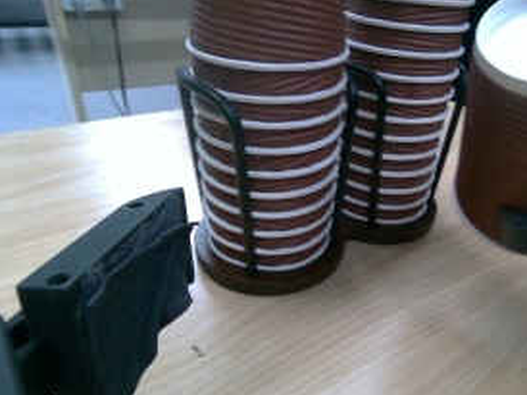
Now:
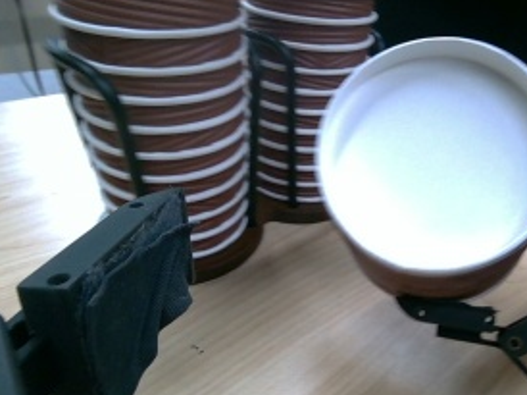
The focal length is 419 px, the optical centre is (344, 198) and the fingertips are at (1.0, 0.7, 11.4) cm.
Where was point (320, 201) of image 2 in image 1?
[397, 223]
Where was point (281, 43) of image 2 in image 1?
[375, 74]
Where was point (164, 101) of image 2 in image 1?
[276, 125]
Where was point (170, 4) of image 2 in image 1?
[290, 42]
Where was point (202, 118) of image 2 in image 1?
[305, 142]
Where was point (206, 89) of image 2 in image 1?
[312, 116]
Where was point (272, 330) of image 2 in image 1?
[354, 344]
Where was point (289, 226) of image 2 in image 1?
[368, 246]
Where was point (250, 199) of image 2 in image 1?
[334, 218]
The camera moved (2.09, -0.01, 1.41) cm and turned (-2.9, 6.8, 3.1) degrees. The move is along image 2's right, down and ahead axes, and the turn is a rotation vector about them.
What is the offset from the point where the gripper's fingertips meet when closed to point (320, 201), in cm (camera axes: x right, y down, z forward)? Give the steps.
Match in image 1: (397, 223)
Lens distortion: small
With the camera's turn undone = (397, 223) rotated by (2.9, -6.8, -3.1) degrees = (348, 200)
Shift in x = 348 - 320 = 28 px
Pixels from centre = 348 - 344 = 4 px
Depth = (focal length × move right - pixels from centre × move ahead) / shift = (419 × 2.09 - 4 × 1.41) / 28 = (875.71 - 5.64) / 28 = 870.07 / 28 = 31.1 cm
Right of the camera = (x - centre x) × depth / focal length = (320 - 344) × 31.1 / 419 = -1.8 cm
Down from the camera = (y - centre y) × depth / focal length = (201 - 198) × 31.1 / 419 = 0.2 cm
Offset = (right, down, depth) - fingertips = (-1.8, 0.2, 31.1) - (1.0, 0.7, 11.4) = (-2.8, -0.5, 19.7) cm
Is that point where the fingertips would close? no
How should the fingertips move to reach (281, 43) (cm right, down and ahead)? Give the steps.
Match in image 1: (375, 74)
Lens distortion: small
With the camera's turn undone = (375, 74) rotated by (2.9, -6.8, -3.1) degrees = (318, 50)
Shift in x = 318 - 281 = 37 px
Pixels from centre = 318 - 344 = -26 px
Depth = (focal length × move right - pixels from centre × move ahead) / shift = (419 × 2.09 - (-26) × 1.41) / 37 = (875.71 - (-36.66)) / 37 = 912.37 / 37 = 24.7 cm
Right of the camera = (x - centre x) × depth / focal length = (281 - 344) × 24.7 / 419 = -3.7 cm
Down from the camera = (y - centre y) × depth / focal length = (43 - 198) × 24.7 / 419 = -9.1 cm
Offset = (right, down, depth) - fingertips = (-3.7, -9.1, 24.7) - (1.0, 0.7, 11.4) = (-4.7, -9.8, 13.3) cm
Is that point where the fingertips would close? no
